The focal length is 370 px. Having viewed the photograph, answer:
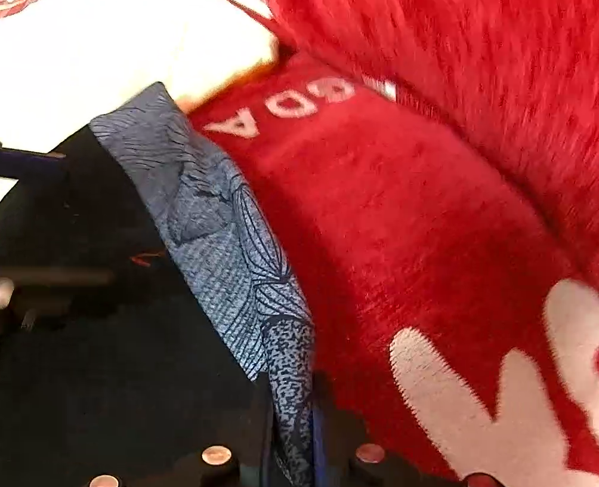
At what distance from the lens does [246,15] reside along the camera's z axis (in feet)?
1.022

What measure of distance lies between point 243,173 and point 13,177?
14.7cm

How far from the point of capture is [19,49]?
37.2 cm

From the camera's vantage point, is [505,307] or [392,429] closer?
[392,429]

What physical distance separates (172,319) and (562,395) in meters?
0.176

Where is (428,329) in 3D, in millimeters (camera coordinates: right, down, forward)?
(53, 34, 141)

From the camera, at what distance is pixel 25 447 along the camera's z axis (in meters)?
0.116

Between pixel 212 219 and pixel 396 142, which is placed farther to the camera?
pixel 396 142

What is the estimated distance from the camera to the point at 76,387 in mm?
133

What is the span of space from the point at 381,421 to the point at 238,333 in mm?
65

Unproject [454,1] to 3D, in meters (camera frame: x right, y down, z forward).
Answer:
(0.062, -0.100, 0.116)

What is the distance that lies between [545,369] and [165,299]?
0.172 metres

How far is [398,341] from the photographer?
139 millimetres

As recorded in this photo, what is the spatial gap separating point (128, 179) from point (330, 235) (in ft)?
0.392

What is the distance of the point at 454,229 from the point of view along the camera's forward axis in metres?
0.166

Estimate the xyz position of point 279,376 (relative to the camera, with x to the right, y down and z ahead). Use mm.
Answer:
(-6, 41, 108)

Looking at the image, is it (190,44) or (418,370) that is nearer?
(418,370)

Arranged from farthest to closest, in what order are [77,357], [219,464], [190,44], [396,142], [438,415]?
[190,44] > [396,142] > [77,357] > [438,415] > [219,464]

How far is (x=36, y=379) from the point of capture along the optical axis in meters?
0.135

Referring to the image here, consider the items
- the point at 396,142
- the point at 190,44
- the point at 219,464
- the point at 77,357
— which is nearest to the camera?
the point at 219,464

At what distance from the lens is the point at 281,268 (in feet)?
0.457

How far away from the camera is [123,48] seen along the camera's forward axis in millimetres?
319

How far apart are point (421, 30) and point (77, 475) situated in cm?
25.3
